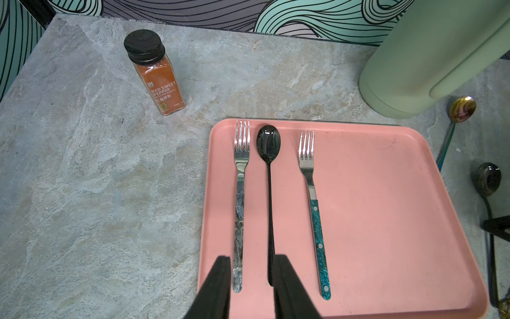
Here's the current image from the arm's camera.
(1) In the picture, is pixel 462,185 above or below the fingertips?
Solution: above
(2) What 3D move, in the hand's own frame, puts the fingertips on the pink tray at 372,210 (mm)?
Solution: right 183 mm, then down 98 mm, then forward 148 mm
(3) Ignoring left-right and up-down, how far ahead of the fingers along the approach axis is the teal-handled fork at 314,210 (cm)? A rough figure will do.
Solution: 14 cm
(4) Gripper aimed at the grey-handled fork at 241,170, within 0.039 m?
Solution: no
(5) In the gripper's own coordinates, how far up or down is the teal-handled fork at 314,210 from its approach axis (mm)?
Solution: down 88 mm
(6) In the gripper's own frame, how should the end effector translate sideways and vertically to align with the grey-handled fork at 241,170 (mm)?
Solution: left 17 mm, then down 48 mm
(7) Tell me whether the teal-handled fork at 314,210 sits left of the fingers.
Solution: no
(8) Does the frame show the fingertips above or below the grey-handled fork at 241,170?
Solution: below
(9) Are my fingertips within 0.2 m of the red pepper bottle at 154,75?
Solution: no
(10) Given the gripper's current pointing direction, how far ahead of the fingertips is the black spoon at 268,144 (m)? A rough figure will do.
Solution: 0.20 m
